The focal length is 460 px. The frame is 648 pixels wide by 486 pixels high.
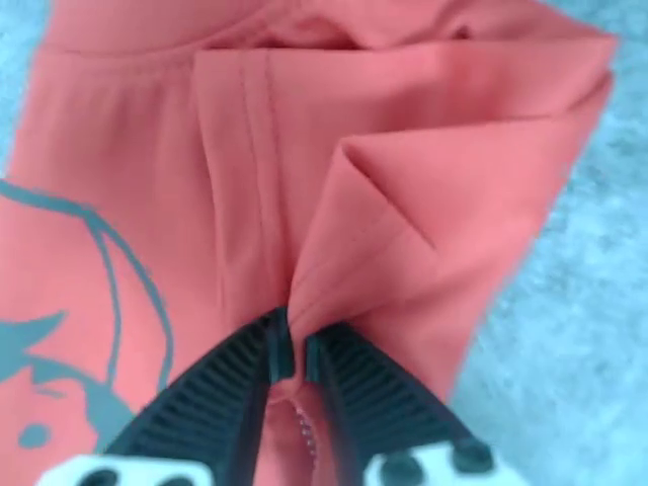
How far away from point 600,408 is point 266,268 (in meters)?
0.105

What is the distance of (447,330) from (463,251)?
2.2 centimetres

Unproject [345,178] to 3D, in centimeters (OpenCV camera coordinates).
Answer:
(0.8, -1.6, 12.3)

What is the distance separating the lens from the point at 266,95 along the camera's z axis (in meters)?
0.127

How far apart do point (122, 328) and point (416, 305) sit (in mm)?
99

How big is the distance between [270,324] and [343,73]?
0.228ft

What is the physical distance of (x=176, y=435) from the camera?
0.086m

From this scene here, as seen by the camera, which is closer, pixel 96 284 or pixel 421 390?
pixel 421 390

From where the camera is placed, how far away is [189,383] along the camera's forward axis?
100 millimetres

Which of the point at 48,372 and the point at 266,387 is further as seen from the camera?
the point at 48,372

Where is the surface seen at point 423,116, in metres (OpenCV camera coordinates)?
(0.028, -0.031, 0.120)

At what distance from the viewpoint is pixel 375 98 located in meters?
0.121

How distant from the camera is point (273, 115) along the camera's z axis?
128mm

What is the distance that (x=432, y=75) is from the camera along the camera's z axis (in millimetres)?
117

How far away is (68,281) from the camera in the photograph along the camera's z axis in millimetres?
156

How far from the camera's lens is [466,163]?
0.115m

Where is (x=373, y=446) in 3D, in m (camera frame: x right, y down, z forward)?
(0.010, 0.038, 0.083)

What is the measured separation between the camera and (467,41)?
0.373 feet

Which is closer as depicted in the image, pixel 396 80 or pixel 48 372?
pixel 396 80
